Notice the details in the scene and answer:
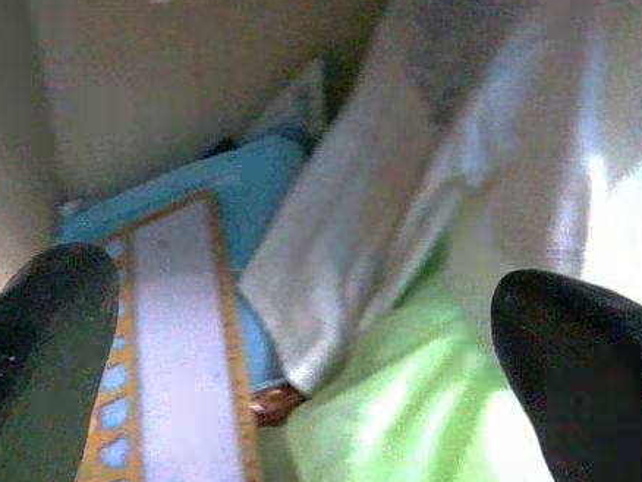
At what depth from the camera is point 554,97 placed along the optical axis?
0.931 feet

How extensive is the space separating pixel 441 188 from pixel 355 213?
11.6 centimetres

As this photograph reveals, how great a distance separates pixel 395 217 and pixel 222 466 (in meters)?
0.229

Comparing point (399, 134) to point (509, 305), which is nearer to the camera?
point (509, 305)

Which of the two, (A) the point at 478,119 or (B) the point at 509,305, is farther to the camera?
(A) the point at 478,119

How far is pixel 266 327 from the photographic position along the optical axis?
0.525 m

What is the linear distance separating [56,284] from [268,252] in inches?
18.45

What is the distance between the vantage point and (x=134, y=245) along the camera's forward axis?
0.600 m

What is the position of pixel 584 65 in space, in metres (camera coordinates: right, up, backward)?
(0.112, 0.075, -0.267)

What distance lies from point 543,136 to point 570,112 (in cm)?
2.0

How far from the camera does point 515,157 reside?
312 mm

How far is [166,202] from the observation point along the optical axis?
0.610m

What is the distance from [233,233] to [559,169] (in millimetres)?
349

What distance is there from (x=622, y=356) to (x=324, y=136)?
1.658 ft

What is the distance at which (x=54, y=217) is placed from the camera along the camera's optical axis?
1.926ft

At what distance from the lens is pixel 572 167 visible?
27.8cm

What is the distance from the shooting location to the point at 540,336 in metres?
0.091

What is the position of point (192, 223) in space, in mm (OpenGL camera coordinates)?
(-128, 17, -590)

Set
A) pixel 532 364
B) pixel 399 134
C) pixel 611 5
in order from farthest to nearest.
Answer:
pixel 399 134, pixel 611 5, pixel 532 364

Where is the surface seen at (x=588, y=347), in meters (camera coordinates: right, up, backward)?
(0.034, -0.014, -0.080)

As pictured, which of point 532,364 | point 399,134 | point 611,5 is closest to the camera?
point 532,364

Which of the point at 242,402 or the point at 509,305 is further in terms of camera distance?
the point at 242,402

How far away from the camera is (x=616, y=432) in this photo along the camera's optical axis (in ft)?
0.246
